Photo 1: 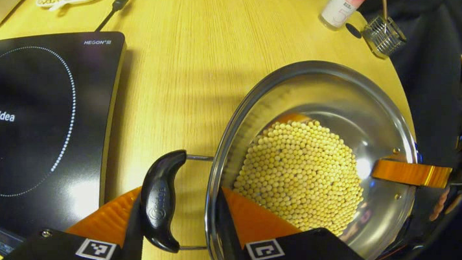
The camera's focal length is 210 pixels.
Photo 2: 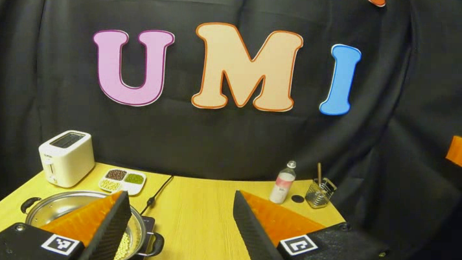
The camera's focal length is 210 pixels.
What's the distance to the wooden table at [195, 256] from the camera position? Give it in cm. 41.8 cm
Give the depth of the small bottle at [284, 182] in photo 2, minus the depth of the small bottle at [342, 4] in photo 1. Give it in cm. 32.5 cm
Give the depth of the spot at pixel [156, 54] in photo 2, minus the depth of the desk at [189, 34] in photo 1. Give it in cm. 32.3 cm
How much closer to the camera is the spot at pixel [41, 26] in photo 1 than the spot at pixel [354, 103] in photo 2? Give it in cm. 46.8 cm
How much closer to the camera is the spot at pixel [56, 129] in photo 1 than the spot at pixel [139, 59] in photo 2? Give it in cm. 44.9 cm
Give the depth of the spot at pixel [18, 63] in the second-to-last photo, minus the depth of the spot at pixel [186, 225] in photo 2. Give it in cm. -39.1 cm
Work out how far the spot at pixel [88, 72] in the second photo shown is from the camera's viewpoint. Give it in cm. 59.2 cm
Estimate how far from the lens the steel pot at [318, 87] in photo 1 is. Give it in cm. 19.9 cm
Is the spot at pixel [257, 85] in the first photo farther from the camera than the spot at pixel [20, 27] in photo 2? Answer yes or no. No
